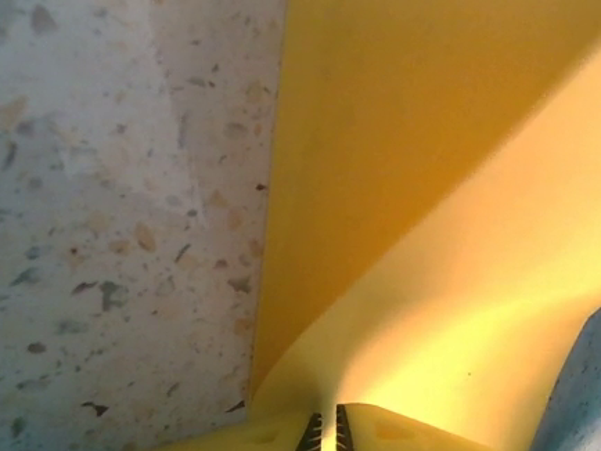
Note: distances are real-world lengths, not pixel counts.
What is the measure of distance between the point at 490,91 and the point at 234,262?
0.047 m

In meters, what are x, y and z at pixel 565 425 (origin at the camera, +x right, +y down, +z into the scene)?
(0.091, 0.069, 0.181)

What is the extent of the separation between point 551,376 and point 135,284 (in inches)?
5.34

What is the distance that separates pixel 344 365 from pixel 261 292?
0.024 metres

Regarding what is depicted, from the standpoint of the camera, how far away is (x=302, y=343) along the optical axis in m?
0.080

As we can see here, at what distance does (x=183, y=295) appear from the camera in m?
0.067

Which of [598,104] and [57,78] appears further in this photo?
[598,104]

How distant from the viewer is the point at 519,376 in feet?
0.457

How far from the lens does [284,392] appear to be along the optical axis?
0.273 ft

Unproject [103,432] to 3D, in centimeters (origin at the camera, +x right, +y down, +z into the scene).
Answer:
(-2.4, 2.6, 6.7)

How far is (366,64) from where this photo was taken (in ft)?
0.220

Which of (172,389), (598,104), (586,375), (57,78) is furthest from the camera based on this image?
(586,375)

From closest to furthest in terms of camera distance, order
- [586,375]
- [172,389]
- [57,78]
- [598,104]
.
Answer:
[57,78], [172,389], [598,104], [586,375]

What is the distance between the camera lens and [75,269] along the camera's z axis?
5.7 cm

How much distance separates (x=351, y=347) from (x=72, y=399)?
0.043 m

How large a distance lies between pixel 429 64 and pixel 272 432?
56mm

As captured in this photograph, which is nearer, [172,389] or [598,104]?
[172,389]

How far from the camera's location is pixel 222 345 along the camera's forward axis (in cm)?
7.3

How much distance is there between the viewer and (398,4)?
0.066m

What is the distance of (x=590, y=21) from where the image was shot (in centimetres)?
8.8

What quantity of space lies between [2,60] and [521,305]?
4.37 inches

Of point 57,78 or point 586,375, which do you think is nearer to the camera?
point 57,78

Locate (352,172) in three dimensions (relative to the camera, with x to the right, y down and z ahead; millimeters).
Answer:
(7, -7, 72)
